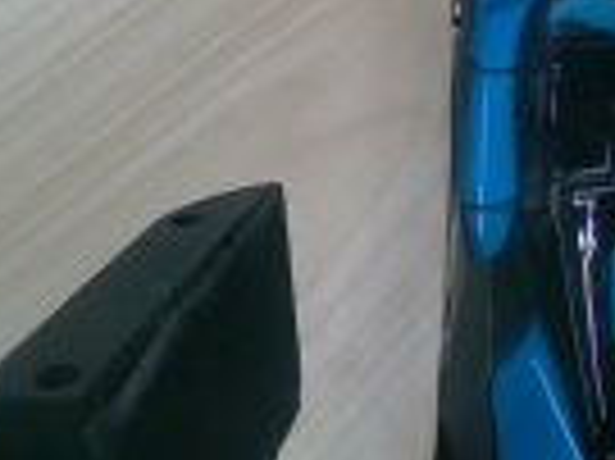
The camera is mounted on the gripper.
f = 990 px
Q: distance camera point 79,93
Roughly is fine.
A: Close to 0.19 m.
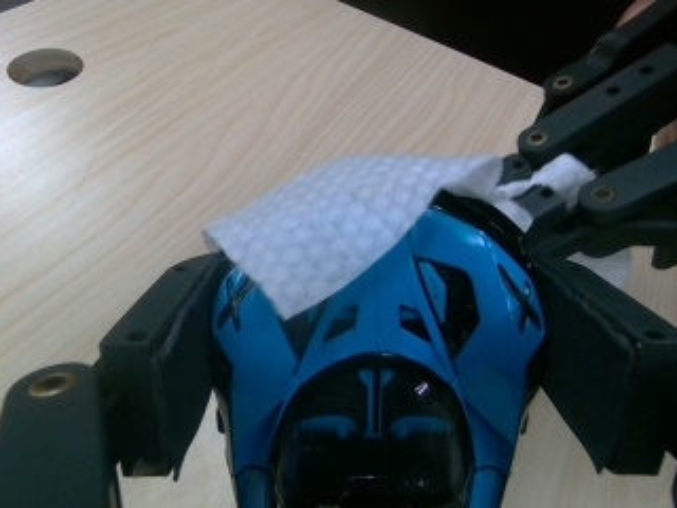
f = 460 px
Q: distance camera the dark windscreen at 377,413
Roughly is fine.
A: Close to 0.08 m.
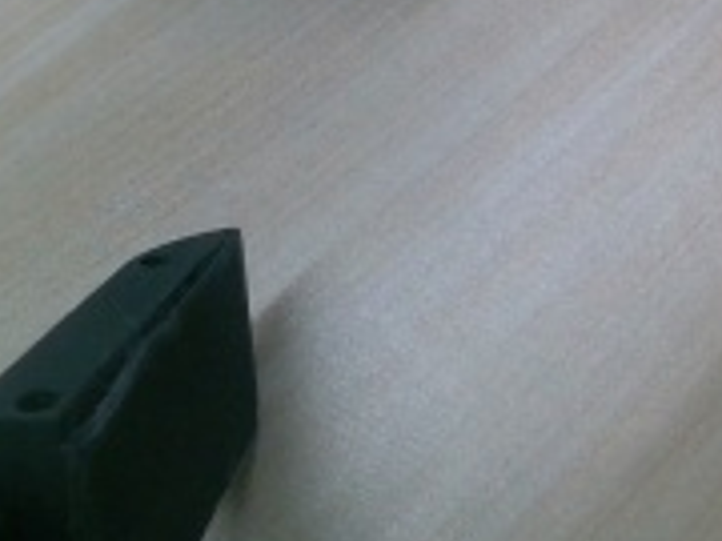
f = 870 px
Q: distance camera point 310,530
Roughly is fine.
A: Close to 0.10 m.
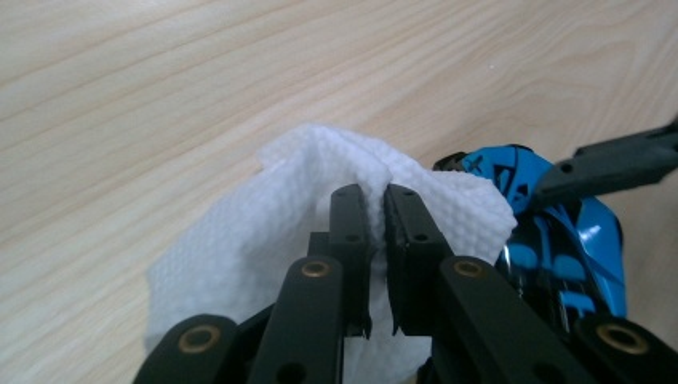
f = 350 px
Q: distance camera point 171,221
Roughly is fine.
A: Close to 0.11 m.
